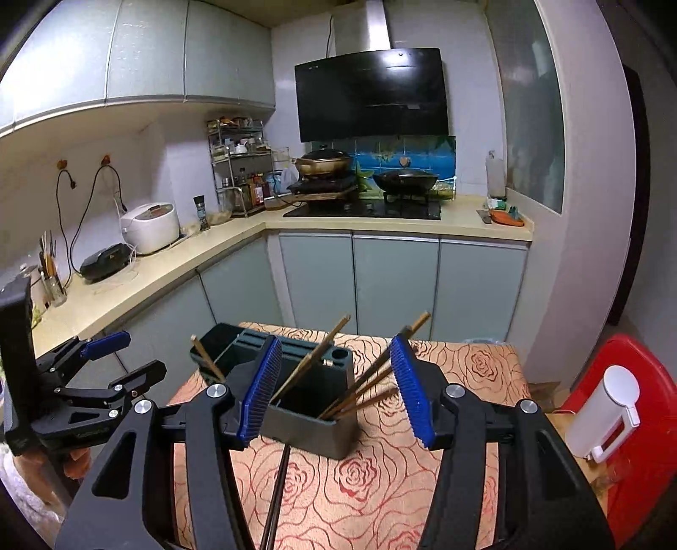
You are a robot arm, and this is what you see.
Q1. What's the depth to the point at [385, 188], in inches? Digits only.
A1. 44.8

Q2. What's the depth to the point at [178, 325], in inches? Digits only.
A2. 31.0

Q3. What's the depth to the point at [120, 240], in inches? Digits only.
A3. 39.7

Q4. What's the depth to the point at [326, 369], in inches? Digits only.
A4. 10.6

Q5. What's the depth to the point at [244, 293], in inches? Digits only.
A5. 44.6

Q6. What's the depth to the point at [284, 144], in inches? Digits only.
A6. 61.1

